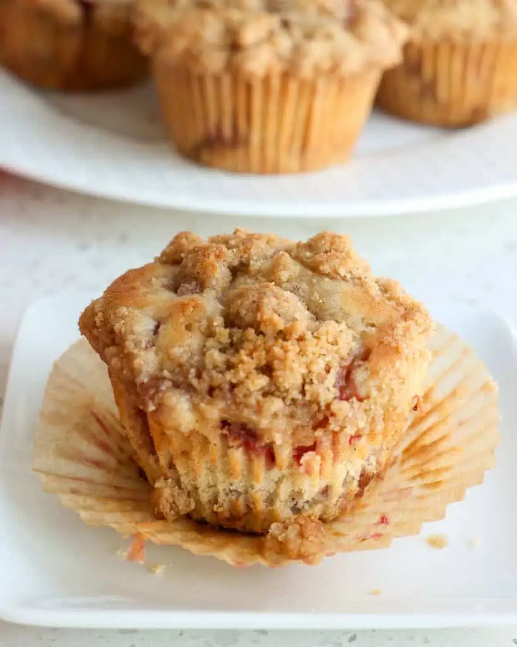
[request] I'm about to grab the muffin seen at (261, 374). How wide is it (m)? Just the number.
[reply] 0.076
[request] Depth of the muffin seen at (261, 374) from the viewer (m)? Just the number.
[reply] 0.274
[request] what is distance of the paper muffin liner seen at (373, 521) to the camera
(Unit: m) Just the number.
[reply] 0.290
